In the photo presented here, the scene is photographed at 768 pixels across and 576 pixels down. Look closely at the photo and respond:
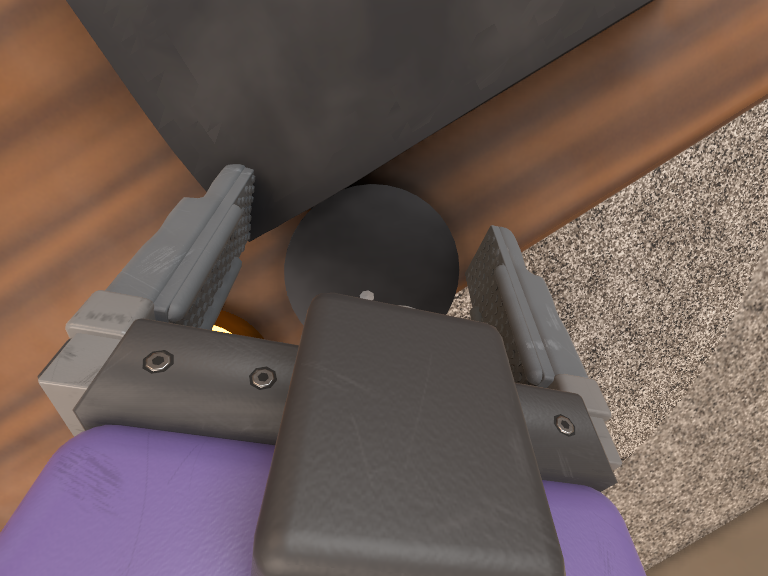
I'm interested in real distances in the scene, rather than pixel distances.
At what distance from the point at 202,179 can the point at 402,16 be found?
8.9cm

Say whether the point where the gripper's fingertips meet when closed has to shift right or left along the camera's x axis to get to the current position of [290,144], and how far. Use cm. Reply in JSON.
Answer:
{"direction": "left", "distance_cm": 2.8}

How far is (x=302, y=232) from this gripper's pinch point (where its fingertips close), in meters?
0.03

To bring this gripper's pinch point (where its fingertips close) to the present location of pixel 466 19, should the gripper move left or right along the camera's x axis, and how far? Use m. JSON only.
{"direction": "right", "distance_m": 0.033}

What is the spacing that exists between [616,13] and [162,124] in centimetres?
16.3

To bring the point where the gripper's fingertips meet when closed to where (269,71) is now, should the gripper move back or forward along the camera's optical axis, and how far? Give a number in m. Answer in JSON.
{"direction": "back", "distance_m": 0.032}

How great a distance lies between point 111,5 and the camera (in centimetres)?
11.5

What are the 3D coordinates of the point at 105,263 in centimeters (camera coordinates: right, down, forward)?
(-13.1, -1.1, 17.4)

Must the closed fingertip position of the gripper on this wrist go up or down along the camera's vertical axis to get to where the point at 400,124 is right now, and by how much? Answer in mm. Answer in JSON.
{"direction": "up", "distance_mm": 32}

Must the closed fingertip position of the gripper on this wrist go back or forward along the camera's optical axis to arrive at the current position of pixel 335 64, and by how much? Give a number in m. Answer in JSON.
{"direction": "back", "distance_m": 0.031}

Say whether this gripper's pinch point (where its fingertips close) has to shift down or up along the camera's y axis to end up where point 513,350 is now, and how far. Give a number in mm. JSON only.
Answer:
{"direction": "down", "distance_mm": 46}

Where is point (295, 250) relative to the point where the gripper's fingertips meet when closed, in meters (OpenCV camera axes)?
(-0.034, 0.010, 0.007)

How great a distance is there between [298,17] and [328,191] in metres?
0.06

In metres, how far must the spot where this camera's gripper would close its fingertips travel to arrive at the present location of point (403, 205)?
0.02

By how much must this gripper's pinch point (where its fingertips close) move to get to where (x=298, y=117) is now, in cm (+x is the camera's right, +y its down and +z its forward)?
(-2.5, -3.3, -2.7)

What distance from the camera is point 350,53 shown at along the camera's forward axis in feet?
0.41

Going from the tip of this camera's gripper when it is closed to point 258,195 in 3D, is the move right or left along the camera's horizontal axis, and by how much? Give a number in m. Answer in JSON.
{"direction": "left", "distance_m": 0.043}

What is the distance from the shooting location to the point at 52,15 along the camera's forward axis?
150mm

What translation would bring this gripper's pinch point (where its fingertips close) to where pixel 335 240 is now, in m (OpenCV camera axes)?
(-0.016, 0.005, 0.008)

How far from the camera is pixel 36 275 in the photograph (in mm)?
172
